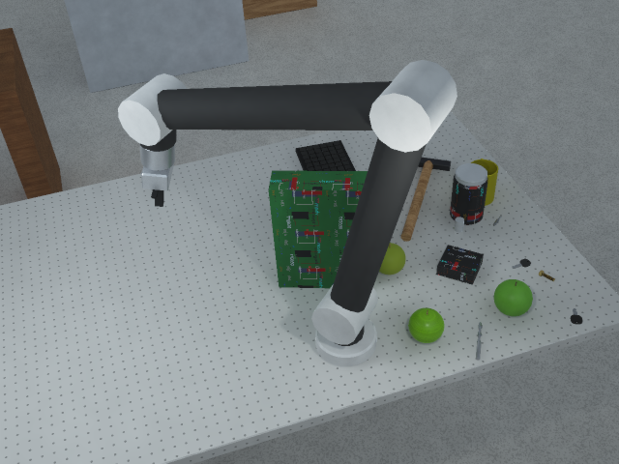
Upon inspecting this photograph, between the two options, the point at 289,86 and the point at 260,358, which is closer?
the point at 289,86

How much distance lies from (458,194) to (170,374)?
2.517ft

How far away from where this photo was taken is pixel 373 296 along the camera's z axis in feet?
4.702

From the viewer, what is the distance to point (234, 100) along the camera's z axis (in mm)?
1210

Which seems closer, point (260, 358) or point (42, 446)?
point (42, 446)

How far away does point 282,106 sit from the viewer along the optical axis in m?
1.154

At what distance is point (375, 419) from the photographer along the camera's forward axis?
2.163 metres

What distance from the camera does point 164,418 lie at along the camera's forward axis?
1.391 metres

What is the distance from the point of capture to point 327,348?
145.4cm

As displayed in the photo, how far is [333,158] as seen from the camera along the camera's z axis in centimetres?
196.6

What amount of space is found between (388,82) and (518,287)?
0.629 meters

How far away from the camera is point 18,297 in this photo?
165.2 centimetres

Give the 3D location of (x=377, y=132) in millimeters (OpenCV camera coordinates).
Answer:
(99, -144, 1064)

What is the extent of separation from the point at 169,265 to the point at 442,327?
647 mm

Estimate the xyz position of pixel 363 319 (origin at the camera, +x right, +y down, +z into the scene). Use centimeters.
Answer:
(10.3, 16.8, 140.6)

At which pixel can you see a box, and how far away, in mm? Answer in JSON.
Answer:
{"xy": [459, 264], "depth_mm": 1623}

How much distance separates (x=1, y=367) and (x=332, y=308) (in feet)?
2.287

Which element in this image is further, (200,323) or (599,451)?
(599,451)
